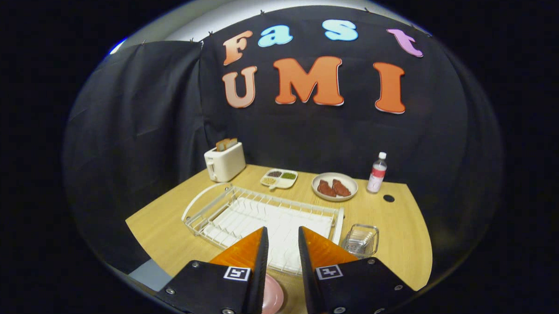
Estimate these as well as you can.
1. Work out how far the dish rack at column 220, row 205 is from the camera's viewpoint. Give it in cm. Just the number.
49.6
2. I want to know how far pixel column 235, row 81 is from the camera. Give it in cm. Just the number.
83.1
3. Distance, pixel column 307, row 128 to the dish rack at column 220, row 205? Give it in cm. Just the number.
56.0
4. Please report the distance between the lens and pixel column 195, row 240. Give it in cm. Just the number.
33.2
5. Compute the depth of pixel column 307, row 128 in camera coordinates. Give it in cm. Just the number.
74.2
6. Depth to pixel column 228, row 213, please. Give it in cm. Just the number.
45.8
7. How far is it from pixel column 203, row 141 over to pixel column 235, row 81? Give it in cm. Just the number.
54.8
